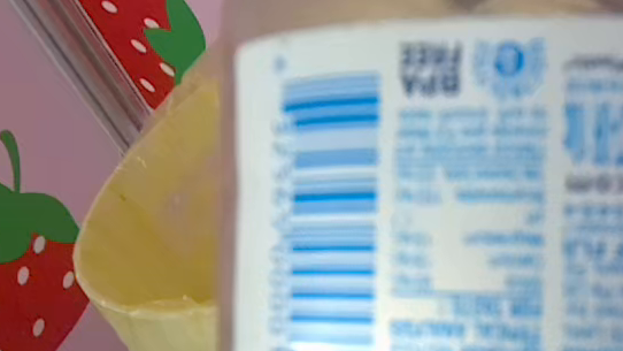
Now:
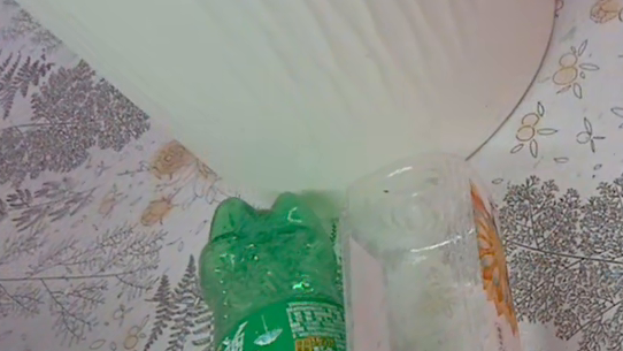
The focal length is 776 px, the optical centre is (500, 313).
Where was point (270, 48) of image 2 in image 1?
out of view
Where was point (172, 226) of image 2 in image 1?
out of view
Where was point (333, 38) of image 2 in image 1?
out of view
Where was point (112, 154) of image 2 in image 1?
out of view
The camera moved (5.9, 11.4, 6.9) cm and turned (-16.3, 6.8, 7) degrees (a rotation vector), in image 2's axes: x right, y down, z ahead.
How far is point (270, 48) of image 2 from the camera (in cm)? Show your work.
Same point in image 1: out of view, so can't triangulate
Estimated depth ≈ 30.4 cm
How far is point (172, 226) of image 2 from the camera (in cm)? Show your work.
Same point in image 1: out of view, so can't triangulate
Estimated depth ≈ 45.3 cm
